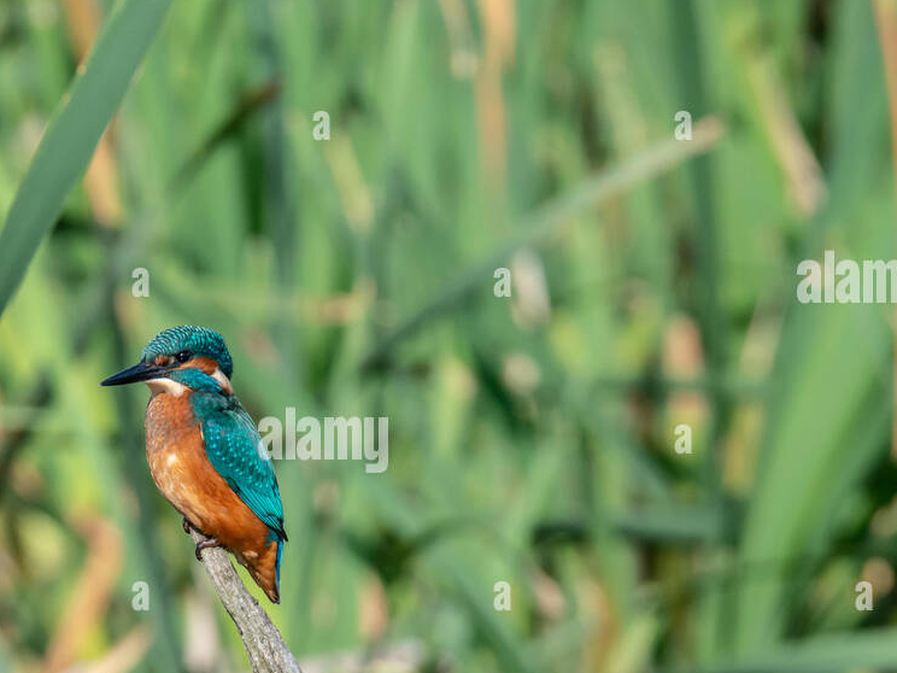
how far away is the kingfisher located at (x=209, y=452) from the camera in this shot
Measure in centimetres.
I'd estimate 119.6 centimetres.
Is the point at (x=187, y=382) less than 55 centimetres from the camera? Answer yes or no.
no
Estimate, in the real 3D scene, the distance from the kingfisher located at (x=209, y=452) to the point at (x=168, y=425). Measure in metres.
0.030 metres
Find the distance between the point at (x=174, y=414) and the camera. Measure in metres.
Maybe 1.188 metres.
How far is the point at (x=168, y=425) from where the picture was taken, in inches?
It's roughly 46.4 inches from the lens.
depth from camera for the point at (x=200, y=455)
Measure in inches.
Its depth is about 46.9 inches.
